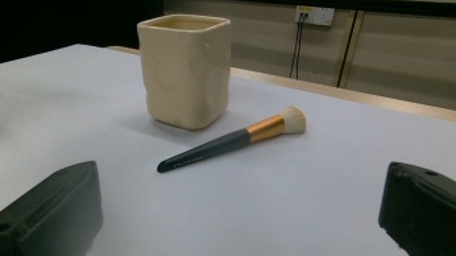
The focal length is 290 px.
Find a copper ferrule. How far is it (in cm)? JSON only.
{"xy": [268, 128], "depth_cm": 30.4}
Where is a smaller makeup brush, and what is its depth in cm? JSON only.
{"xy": [287, 122], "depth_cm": 31.2}
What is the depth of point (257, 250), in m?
0.195
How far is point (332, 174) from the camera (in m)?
0.261
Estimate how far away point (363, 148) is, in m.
0.296
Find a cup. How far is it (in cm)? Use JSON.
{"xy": [185, 40], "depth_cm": 26.5}
